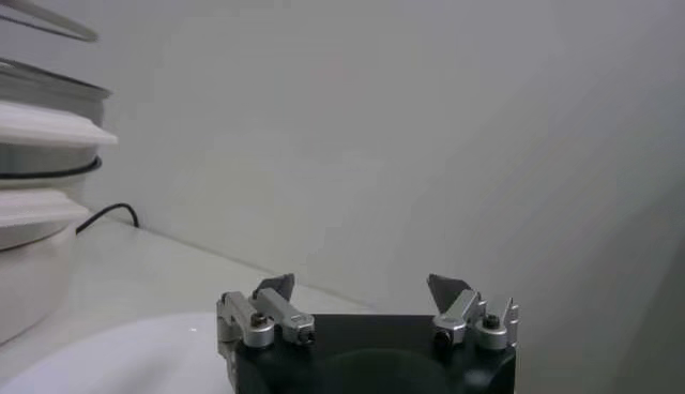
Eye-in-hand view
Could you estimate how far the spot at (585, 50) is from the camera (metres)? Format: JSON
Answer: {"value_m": 0.482}
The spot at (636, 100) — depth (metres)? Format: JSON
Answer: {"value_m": 0.482}
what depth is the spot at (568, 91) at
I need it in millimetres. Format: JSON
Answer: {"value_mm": 492}
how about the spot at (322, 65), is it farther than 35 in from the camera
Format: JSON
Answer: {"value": false}
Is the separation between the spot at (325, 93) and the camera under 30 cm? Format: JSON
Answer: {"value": false}
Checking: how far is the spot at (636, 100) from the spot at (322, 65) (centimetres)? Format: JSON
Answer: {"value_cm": 44.8}
